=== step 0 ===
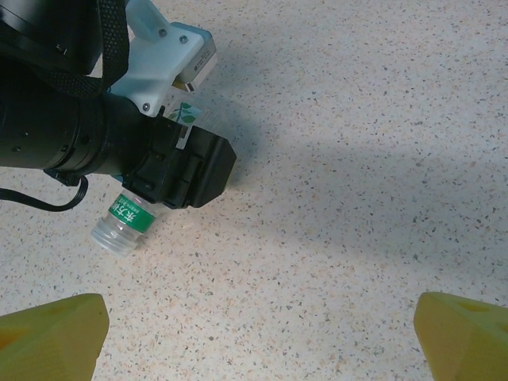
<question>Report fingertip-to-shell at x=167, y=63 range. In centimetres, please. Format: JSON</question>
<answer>{"answer_cm": 18.3}</answer>
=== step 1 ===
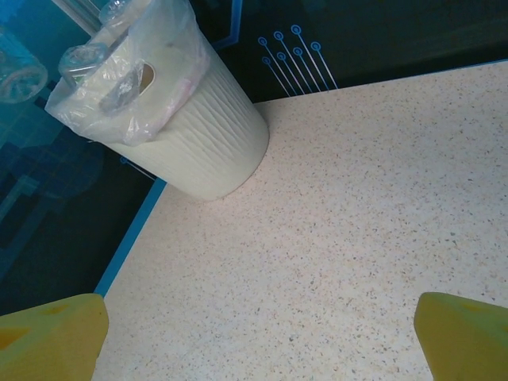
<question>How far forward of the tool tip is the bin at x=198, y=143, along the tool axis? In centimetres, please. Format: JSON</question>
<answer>{"answer_cm": 40.4}</answer>
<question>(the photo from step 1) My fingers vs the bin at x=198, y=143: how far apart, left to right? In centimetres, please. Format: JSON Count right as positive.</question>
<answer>{"right_cm": -9.2}</answer>
